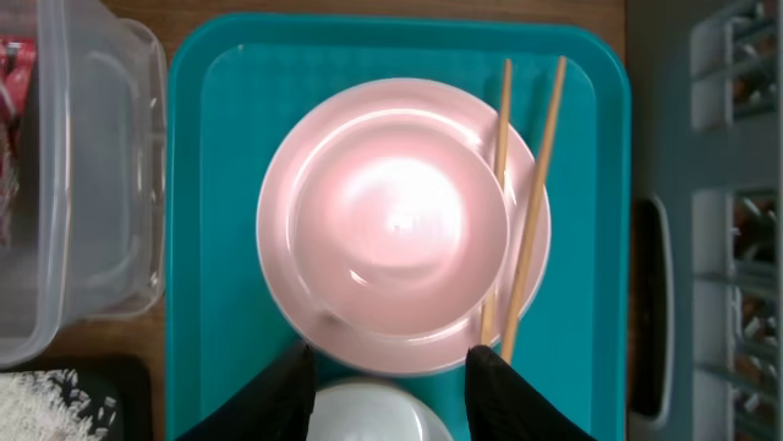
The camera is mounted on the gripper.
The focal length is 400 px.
For a robot that picked up the teal tray at [262, 63], which way would it carry it to reach the pale pink plate at [384, 250], left or right in the frame? Return JSON.

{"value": "right"}

In the photo, compared with the dish rack at [705, 71], is the pale pink plate at [384, 250] down or up? Return JSON.

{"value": "down"}

Hey, the gripper's getting a bit close to the dish rack at [705, 71] — which way should it scoot sideways to back off? Return JSON.

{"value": "left"}

Is the gripper's fingertip position short of the pale pink plate at [384, 250] after moving 20 centimeters forward? Return JSON.

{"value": false}

Vertically in the image, from the teal tray at [262, 63] to the pale pink plate at [384, 250]: up or down? Return JSON.

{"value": "down"}

